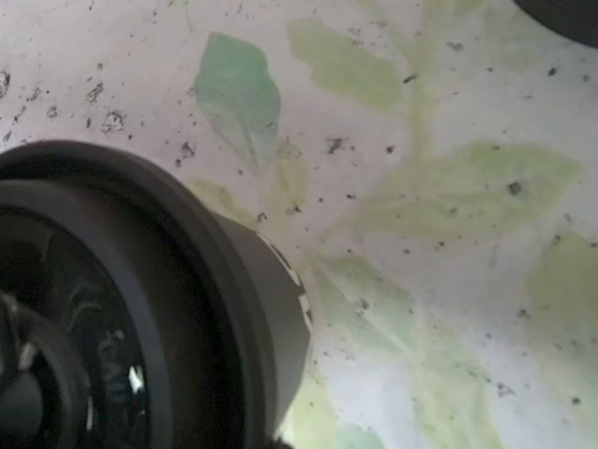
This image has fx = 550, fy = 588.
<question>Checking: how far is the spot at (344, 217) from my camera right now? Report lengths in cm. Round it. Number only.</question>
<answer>20</answer>
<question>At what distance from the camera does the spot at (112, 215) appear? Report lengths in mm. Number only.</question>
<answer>91</answer>
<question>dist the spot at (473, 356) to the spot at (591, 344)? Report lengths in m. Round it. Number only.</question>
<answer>0.03</answer>
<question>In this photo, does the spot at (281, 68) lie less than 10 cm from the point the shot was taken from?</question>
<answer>No.</answer>
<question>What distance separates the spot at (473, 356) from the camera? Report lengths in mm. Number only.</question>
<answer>196</answer>
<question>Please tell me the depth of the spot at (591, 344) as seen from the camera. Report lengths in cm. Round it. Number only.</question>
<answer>19</answer>
